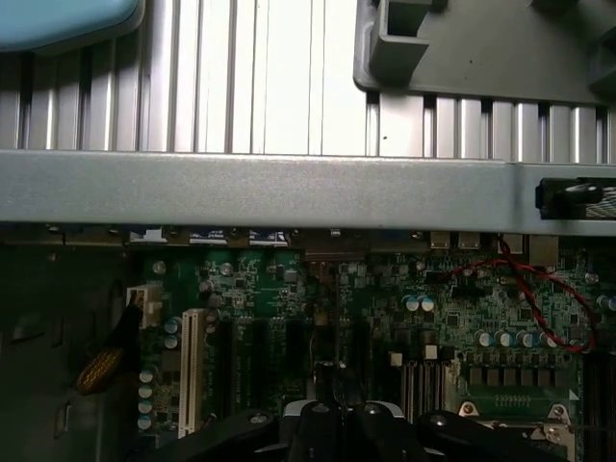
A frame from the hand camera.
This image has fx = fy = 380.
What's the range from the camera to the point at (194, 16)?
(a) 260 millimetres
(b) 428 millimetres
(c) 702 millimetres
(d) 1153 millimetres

(a)

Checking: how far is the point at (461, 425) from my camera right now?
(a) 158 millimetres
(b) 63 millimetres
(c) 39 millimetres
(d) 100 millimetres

(d)

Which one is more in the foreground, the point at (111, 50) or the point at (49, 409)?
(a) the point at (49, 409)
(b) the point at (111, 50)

(a)

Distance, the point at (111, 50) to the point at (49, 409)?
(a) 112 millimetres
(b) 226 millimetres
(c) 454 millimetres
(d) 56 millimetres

(b)

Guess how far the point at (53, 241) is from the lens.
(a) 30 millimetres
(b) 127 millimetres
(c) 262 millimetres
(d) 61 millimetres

(b)

